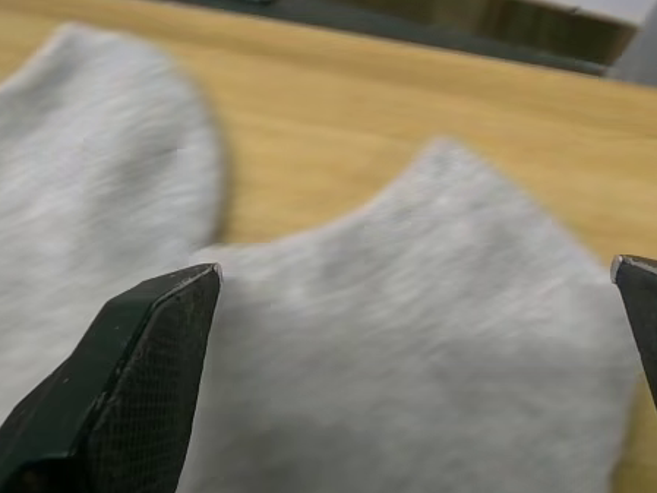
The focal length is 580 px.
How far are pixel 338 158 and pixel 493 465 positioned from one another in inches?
2.98

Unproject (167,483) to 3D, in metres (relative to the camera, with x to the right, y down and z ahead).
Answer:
(-0.022, 0.032, 0.081)

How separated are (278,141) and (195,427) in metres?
0.069

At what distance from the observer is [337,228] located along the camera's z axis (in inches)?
4.98

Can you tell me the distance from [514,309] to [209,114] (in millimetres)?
85

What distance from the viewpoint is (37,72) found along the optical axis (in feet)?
0.464

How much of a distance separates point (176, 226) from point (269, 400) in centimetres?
4.3

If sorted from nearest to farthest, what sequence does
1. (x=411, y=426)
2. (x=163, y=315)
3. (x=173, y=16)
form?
1. (x=163, y=315)
2. (x=411, y=426)
3. (x=173, y=16)

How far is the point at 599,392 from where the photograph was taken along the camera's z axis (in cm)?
11.3

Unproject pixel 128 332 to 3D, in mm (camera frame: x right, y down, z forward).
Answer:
(-25, 11, 74)

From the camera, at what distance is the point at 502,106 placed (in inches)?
5.98

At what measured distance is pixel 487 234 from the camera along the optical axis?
0.127 metres

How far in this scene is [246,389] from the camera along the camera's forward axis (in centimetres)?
11.0

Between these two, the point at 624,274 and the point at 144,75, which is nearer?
the point at 624,274

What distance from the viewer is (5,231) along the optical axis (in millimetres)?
123

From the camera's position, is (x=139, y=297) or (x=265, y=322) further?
(x=265, y=322)

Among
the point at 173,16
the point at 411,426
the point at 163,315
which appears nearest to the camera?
the point at 163,315

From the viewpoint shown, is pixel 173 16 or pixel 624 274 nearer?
pixel 624 274

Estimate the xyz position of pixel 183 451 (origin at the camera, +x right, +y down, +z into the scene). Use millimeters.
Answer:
(-22, 31, 89)

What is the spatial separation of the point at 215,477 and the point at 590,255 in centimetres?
9.2

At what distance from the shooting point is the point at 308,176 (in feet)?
0.446

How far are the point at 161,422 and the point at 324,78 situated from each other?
10.3cm

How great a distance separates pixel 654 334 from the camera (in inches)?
3.50
